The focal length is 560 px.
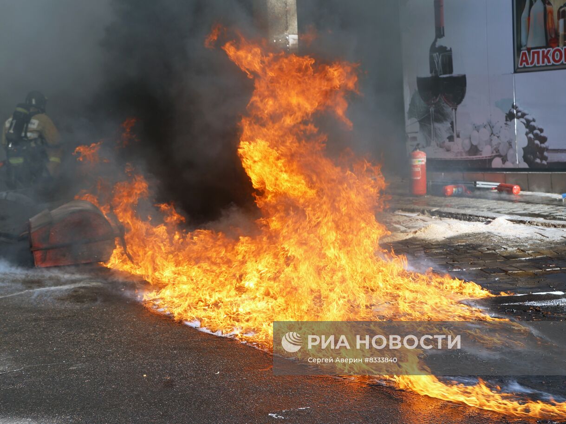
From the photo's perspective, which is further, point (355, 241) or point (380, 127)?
point (380, 127)

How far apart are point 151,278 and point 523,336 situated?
3673mm

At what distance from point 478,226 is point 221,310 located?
15.8 ft

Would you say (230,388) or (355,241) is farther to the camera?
(355,241)

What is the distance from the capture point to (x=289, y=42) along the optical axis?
21.5 feet

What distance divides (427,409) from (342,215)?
2673mm

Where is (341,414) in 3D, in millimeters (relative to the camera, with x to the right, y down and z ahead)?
(321, 1123, 3096)

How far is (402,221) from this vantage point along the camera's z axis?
893 centimetres

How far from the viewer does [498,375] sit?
3.53 m

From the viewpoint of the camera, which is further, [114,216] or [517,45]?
[517,45]

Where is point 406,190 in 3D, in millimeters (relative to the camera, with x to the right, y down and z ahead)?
(2563, -437, 11610)

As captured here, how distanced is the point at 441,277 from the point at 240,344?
2473 millimetres

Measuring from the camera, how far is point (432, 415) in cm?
307

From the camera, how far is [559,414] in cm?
304

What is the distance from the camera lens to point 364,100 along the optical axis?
1258 centimetres

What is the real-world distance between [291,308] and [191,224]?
8.62ft

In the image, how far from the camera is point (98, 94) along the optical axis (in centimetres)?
951

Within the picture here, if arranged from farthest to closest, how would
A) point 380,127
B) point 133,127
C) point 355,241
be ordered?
point 380,127
point 133,127
point 355,241

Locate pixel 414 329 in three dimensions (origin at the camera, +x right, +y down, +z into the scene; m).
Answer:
(1.01, 0.90, 4.32)

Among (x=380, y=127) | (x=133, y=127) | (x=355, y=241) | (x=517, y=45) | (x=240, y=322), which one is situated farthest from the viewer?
(x=380, y=127)

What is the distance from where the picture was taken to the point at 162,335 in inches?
174

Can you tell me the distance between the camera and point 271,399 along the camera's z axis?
3314 mm

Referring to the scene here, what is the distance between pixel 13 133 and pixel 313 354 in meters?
9.00
